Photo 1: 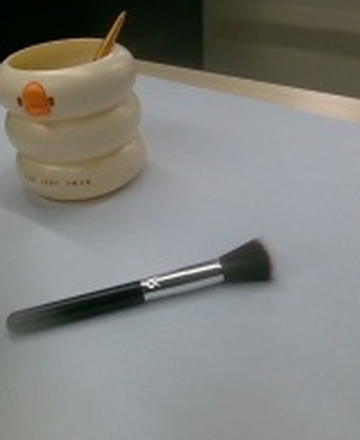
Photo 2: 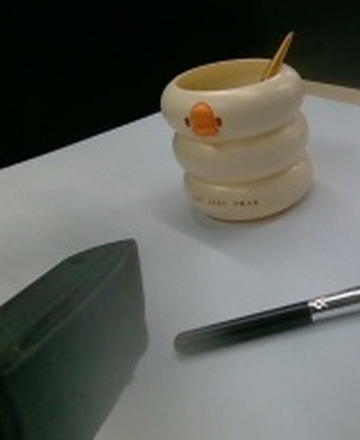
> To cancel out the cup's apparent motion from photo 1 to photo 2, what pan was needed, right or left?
right
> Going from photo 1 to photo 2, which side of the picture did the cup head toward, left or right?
right
